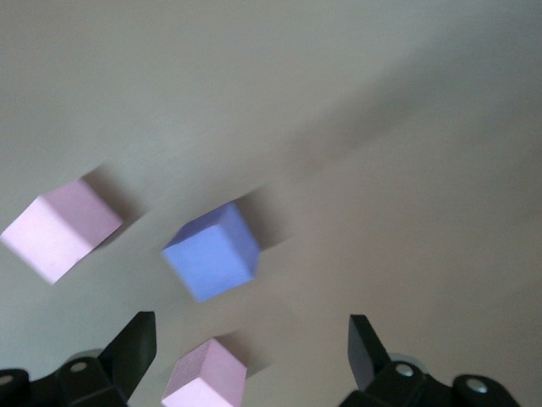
1. If the blue block near (213, 252) is handed over to where the pink block near (66, 220) sits, which way does it travel in the image, right or left?
Left.
2. If you number the objects in this photo along a horizontal line so that the blue block near (213, 252) gets a larger number than the pink block near (66, 220), do you start counting from the left or right?
Left.
